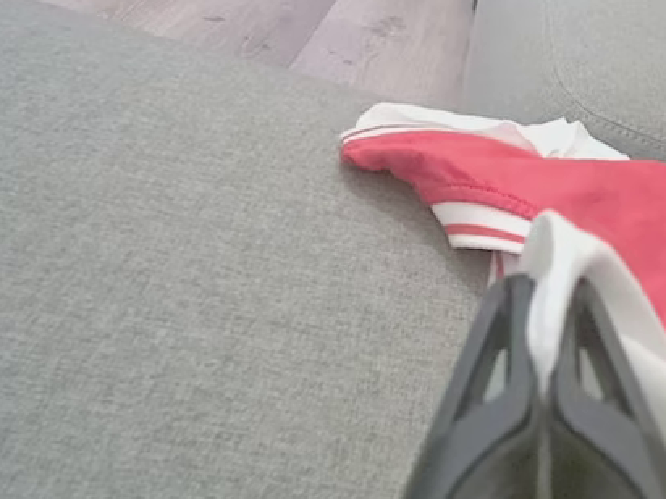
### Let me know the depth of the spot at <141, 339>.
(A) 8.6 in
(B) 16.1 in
(A) 8.6 in

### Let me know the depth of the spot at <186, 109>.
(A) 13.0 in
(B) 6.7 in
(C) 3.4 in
(A) 13.0 in

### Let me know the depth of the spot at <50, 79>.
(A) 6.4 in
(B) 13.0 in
(B) 13.0 in

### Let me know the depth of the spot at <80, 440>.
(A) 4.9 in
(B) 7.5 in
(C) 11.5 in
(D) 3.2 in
(B) 7.5 in

